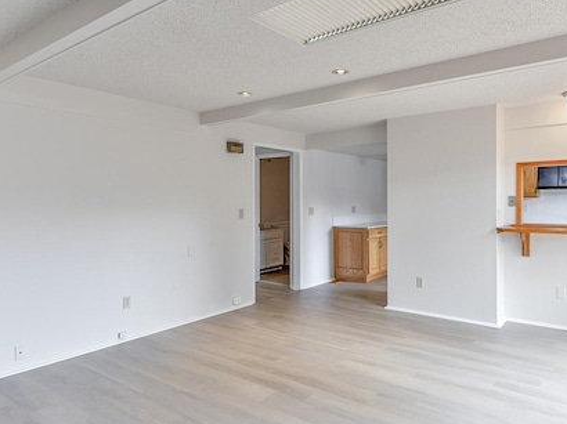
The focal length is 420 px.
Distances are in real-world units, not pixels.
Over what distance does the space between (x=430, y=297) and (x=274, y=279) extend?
3.04m

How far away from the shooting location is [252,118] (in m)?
4.33

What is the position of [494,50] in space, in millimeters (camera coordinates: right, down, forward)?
(1416, -1086, 2600)

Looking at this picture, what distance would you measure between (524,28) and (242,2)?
1.62m

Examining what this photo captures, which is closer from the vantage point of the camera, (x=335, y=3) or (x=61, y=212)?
(x=335, y=3)

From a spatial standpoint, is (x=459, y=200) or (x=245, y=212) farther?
(x=245, y=212)

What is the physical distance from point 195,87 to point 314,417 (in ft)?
9.01

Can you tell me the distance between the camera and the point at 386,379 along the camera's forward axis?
10.2ft

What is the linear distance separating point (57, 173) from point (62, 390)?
1701 mm

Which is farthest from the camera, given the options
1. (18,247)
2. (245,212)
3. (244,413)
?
(245,212)

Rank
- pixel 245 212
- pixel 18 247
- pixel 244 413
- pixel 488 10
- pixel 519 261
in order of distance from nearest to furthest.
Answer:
pixel 488 10
pixel 244 413
pixel 18 247
pixel 519 261
pixel 245 212

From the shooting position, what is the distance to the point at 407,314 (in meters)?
4.71

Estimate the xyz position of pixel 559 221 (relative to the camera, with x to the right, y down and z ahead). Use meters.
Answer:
(2.80, 0.10, 3.97)

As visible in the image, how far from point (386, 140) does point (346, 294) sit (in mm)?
2187

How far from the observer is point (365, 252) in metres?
6.49

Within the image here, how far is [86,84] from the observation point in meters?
3.74

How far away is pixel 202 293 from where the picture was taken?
4916 millimetres

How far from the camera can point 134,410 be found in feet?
9.36

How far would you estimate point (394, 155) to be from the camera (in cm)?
479

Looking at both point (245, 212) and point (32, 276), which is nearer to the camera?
point (32, 276)

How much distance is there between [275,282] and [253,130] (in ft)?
8.64

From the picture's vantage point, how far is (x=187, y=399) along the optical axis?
9.71 ft

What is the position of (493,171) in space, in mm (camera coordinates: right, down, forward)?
(2147, -412, 4043)
